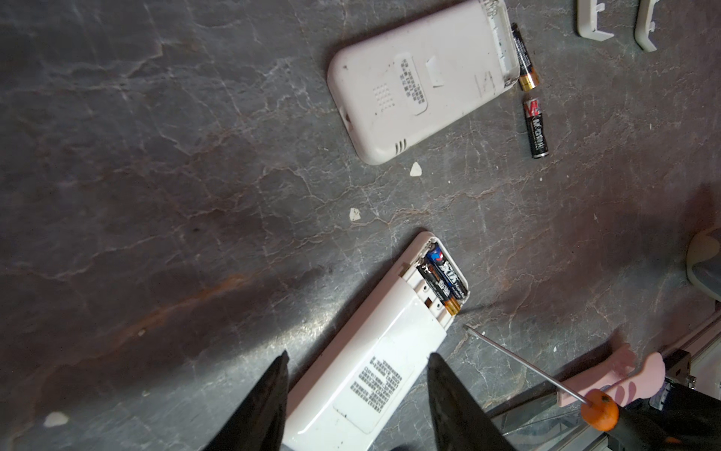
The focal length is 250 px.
[request] The screwdriver: lateral and vertical shift needed to align the TCP?
[reply] Right: 142 mm, down: 58 mm
[request] How far away along the pointing direction is the screwdriver from the gripper fingertips?
[reply] Approximately 7 mm
